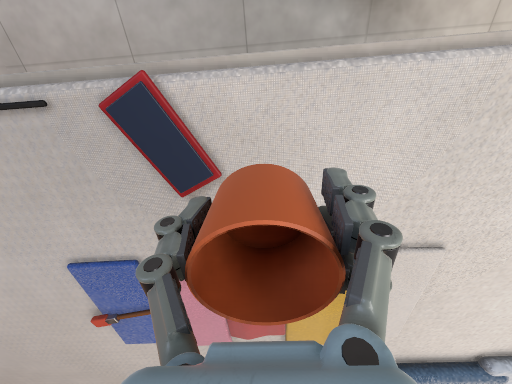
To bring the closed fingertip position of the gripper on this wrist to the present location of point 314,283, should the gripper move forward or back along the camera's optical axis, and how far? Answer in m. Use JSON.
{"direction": "back", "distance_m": 0.025}

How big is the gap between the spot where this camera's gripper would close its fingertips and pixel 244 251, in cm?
3.6

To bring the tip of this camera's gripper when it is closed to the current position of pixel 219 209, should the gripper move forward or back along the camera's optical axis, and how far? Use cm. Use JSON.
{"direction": "back", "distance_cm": 4.4}

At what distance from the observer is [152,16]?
80.4 centimetres

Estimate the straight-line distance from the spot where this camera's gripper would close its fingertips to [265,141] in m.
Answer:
0.176

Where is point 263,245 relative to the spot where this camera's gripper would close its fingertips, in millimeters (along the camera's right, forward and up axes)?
(1, 13, -29)

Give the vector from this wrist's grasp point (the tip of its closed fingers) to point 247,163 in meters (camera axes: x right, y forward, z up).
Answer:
(-0.017, 0.175, 0.050)

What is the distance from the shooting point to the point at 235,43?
84.4 cm

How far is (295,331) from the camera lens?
53.1 centimetres

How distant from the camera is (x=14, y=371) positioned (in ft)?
2.273

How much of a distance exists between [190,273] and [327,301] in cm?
6.6

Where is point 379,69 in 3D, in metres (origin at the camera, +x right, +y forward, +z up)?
(0.144, 0.258, 0.142)

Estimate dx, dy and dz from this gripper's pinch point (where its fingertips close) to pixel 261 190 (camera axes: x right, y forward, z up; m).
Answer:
(-0.002, -0.042, 0.010)

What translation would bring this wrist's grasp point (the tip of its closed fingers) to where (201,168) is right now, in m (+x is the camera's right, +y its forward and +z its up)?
(-0.081, 0.166, 0.042)

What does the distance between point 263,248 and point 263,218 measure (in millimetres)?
83

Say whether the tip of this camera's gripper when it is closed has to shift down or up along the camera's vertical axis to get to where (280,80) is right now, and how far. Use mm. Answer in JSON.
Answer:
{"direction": "up", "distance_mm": 142}

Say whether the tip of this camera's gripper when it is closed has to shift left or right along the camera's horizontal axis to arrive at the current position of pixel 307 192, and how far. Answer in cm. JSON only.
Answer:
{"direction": "right", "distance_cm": 2.3}

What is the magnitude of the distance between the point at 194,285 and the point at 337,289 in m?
0.067

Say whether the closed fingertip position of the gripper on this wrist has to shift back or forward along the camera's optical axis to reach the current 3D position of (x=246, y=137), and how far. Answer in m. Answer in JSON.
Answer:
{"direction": "forward", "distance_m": 0.155}

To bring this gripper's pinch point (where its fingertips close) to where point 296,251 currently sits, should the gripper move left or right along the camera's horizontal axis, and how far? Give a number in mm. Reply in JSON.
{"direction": "right", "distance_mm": 22}
